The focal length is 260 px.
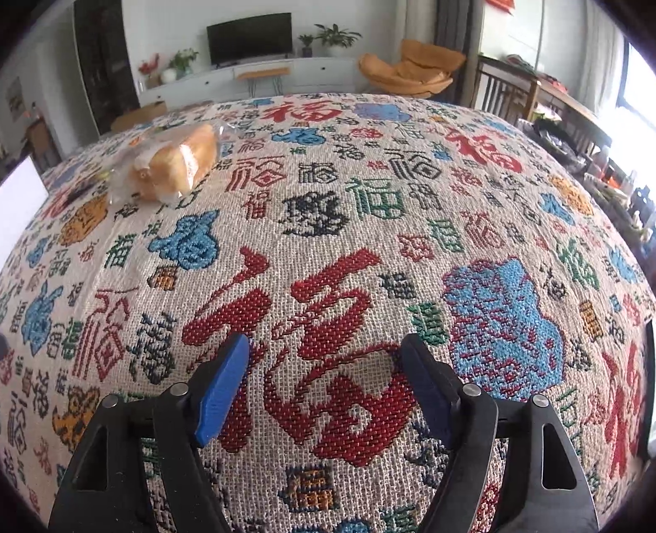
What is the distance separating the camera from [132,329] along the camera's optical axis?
11.5 cm

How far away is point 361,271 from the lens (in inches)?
5.74

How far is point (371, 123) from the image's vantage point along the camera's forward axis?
0.30 meters

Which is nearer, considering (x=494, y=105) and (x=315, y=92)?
(x=494, y=105)

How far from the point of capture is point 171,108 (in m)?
2.04

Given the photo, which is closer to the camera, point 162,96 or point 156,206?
point 156,206

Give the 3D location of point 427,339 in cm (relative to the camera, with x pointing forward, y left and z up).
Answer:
(11.9, -4.9, -3.6)

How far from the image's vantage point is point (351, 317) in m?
0.13

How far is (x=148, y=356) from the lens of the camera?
107 mm

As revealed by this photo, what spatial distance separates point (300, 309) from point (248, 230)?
72 mm

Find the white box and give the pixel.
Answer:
[13,211]

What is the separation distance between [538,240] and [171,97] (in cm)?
312.6

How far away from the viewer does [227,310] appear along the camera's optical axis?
12.8 cm

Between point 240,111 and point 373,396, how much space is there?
422 millimetres

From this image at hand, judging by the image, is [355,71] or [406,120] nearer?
[406,120]

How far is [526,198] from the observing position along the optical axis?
0.21 meters

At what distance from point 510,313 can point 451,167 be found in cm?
16.9

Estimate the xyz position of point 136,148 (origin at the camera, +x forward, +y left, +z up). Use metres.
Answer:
(0.172, 0.176, 0.110)
